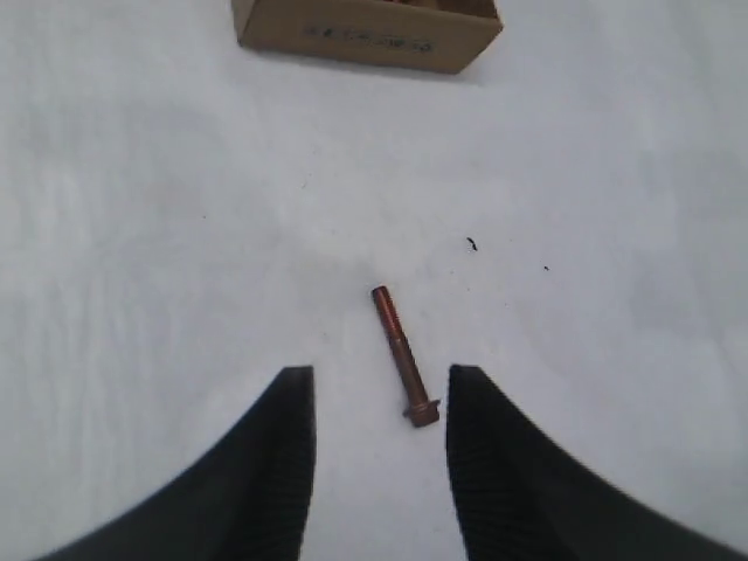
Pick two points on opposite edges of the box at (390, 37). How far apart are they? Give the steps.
Real size: about 14.5 cm
Edges: (237, 37), (494, 37)
Size in pixels = 494 - 237 = 257 px
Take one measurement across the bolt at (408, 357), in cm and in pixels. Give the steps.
Real size: about 6.5 cm
Edges: (392, 298), (426, 424)
Size in pixels = sqrt((426 - 392)^2 + (424 - 298)^2) = 131 px
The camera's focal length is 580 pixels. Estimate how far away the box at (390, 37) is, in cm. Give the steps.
Distance from the camera = focal length * real size / size in pixels = 580 * 14.5 / 257 = 32.7 cm
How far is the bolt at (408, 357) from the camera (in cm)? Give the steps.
Distance from the camera = focal length * real size / size in pixels = 580 * 6.5 / 131 = 28.8 cm
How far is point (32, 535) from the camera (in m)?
0.204
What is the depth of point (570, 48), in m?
0.430
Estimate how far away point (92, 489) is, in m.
0.217
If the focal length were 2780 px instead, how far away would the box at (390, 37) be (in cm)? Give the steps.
Distance from the camera = focal length * real size / size in pixels = 2780 * 14.5 / 257 = 156.8 cm
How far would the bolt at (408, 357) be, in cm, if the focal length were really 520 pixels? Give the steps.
Distance from the camera = focal length * real size / size in pixels = 520 * 6.5 / 131 = 25.8 cm
